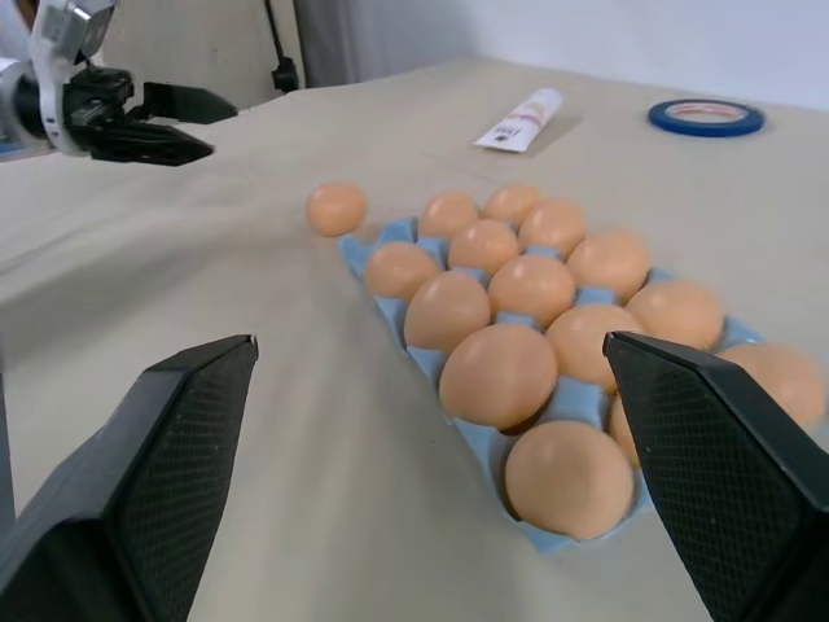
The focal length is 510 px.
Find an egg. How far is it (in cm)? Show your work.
Location: (567, 478)
Edge pixels: (507, 460), (632, 496)
Size in pixels = √((632 − 507)² + (496 − 460)²) = 130 px
True size ≈ 4.2 cm
Depth = focal length × true size / size in pixels = 510 × 4.2 / 130 = 16.5 cm
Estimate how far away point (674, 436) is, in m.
0.08
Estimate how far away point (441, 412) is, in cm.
24.6
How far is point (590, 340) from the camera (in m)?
0.22
